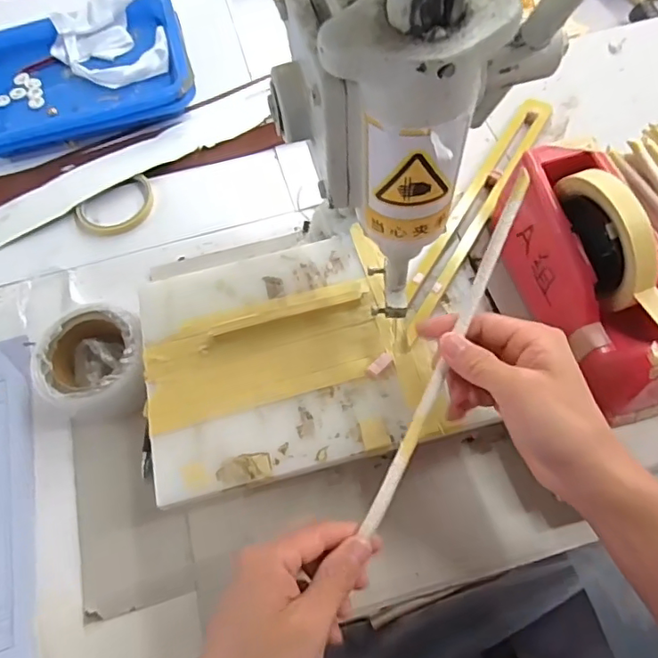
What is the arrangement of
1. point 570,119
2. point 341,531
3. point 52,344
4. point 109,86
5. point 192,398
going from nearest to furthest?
1. point 341,531
2. point 192,398
3. point 52,344
4. point 570,119
5. point 109,86

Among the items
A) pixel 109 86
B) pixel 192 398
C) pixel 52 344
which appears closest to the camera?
pixel 192 398

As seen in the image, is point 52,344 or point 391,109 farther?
point 52,344

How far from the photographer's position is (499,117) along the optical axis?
549mm

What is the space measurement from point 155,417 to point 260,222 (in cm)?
25.3

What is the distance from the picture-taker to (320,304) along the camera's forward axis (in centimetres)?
46.5

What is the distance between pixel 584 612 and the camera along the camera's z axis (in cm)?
59.9

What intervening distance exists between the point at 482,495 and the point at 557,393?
0.551 feet

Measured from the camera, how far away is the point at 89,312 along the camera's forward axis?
0.495m

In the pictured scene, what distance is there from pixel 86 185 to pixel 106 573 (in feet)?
1.348

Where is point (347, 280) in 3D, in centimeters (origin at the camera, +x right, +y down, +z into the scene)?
(1.6, -4.4, 48.0)

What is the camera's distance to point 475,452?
0.470m

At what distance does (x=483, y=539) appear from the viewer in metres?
0.440

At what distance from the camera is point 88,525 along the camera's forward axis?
455mm

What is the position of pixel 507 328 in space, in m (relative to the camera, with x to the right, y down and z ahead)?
(0.117, -0.001, 0.358)

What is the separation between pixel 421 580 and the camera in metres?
0.428

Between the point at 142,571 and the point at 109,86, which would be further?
the point at 109,86

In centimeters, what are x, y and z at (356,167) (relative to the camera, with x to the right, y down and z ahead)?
(1.5, -8.8, 28.8)

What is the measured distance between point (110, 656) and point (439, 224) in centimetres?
39.4

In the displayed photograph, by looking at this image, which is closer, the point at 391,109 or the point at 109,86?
the point at 391,109

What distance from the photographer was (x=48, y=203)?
0.594 m

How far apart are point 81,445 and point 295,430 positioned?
207 millimetres

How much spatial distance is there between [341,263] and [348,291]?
3.3 centimetres
